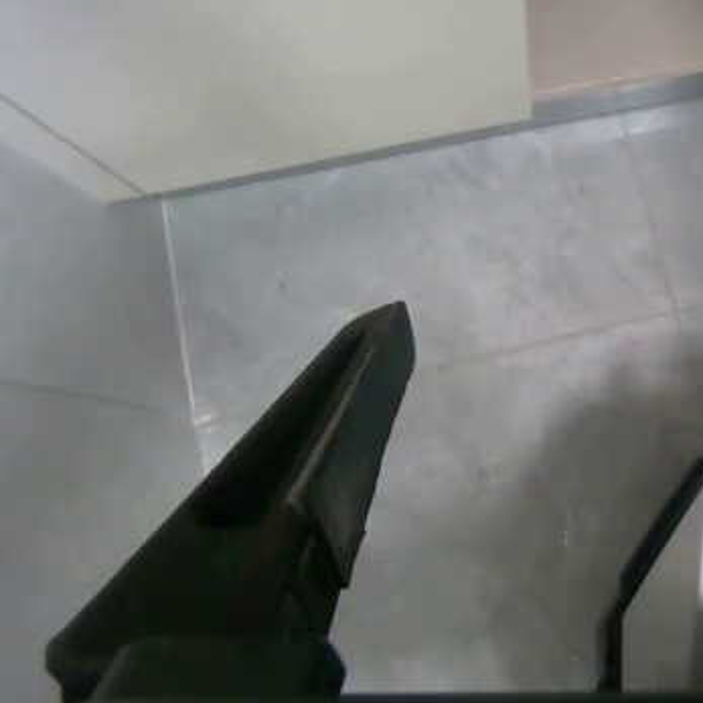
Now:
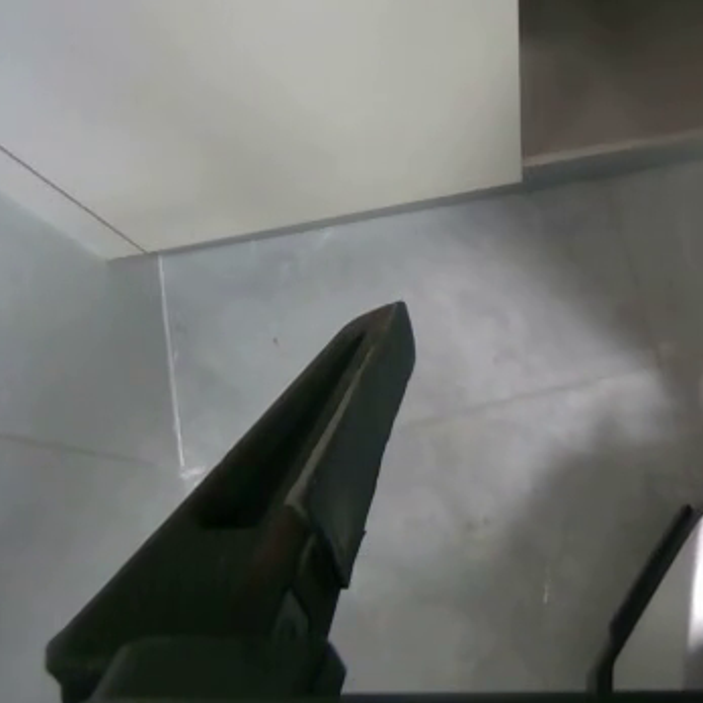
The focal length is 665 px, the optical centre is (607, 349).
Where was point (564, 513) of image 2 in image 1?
[577, 462]
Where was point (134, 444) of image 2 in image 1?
[144, 391]
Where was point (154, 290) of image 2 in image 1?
[158, 233]
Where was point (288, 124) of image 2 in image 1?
[281, 55]
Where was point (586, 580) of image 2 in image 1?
[599, 528]
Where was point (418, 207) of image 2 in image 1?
[425, 146]
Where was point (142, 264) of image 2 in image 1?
[144, 206]
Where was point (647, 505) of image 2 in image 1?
[661, 454]
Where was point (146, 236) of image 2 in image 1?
[147, 178]
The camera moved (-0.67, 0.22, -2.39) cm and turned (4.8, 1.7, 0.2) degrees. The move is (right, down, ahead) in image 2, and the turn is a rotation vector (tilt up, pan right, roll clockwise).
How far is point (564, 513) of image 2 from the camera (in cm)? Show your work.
In image 1: (577, 462)
Lens distortion: small
With the camera's turn undone = (577, 462) rotated by (-4.8, -1.7, -0.2) degrees = (557, 521)
Parallax in y = 521 - 513 = 8 px, too small to triangulate
Depth ~ 76.2 cm
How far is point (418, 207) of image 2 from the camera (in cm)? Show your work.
In image 1: (425, 146)
Lens distortion: small
With the camera's turn undone = (425, 146) rotated by (-4.8, -1.7, -0.2) degrees = (407, 205)
Parallax in x = 407 - 418 = -11 px
Pixels from centre = 407 - 607 = -200 px
Depth = (focal length * move right - pixels from centre * move ahead) / parallax = (665 * (-0.67) - (-200) * (-2.39)) / (-11) = (-445.55 - 478) / (-11) = -923.55 / (-11) = 84.0 cm
